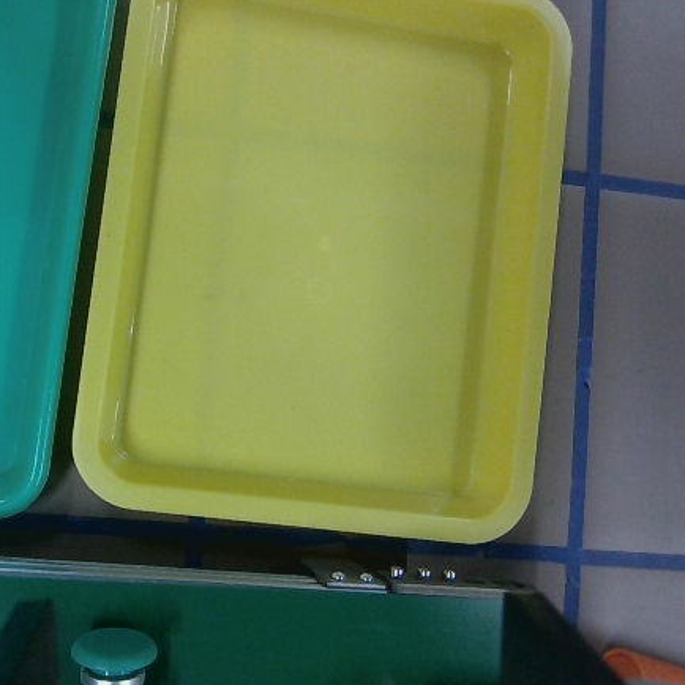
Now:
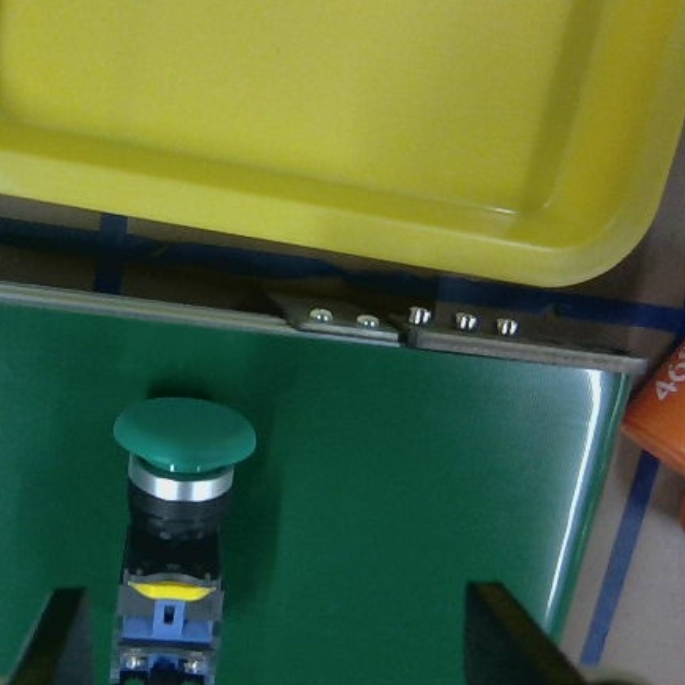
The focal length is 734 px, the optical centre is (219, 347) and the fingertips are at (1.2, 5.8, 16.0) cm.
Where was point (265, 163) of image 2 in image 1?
[292, 474]
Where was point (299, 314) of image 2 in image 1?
[324, 576]
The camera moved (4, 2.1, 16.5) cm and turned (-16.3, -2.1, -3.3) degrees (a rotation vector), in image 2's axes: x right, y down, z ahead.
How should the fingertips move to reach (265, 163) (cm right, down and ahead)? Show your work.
Same point in image 1: (292, 474)
Lens distortion: small
With the camera's turn undone = (292, 474) rotated by (16.3, 2.1, 3.3) degrees = (317, 269)
Parallax in y = 269 − 163 = 106 px
Pixels from centre = 269 − 347 = -78 px
Depth = (focal length × move down − pixels from centre × move ahead) ÷ parallax = (734 × 2.1 − (-78) × 16.5) ÷ 106 = (1541.4 − (-1287)) ÷ 106 = 2828.4 ÷ 106 = 26.7 cm
Right of the camera = (x − centre x) × depth ÷ focal length = (265 − 219) × 26.7 ÷ 734 = 1.7 cm
Down from the camera = (y − centre y) × depth ÷ focal length = (163 − 347) × 26.7 ÷ 734 = -6.7 cm
From the fingertips = (right, down, depth) − fingertips = (1.7, -6.7, 26.7) − (1.2, 5.8, 16.0) = (0.5, -12.5, 10.7) cm
Would the fingertips close on that exact spot? no
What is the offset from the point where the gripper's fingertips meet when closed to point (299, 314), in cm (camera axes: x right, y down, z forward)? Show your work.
Same point in image 1: (324, 576)
Lens distortion: small
With the camera's turn undone = (324, 576) rotated by (16.3, 2.1, 3.3) degrees = (339, 367)
Parallax in y = 367 − 314 = 53 px
Pixels from centre = 367 − 347 = 20 px
Depth = (focal length × move down − pixels from centre × move ahead) ÷ parallax = (734 × 2.1 − 20 × 16.5) ÷ 53 = (1541.4 − 330) ÷ 53 = 1211.4 ÷ 53 = 22.9 cm
Right of the camera = (x − centre x) × depth ÷ focal length = (299 − 219) × 22.9 ÷ 734 = 2.5 cm
Down from the camera = (y − centre y) × depth ÷ focal length = (314 − 347) × 22.9 ÷ 734 = -1.0 cm
From the fingertips = (right, down, depth) − fingertips = (2.5, -1.0, 22.9) − (1.2, 5.8, 16.0) = (1.3, -6.8, 6.9) cm
Would the fingertips close on that exact spot? no
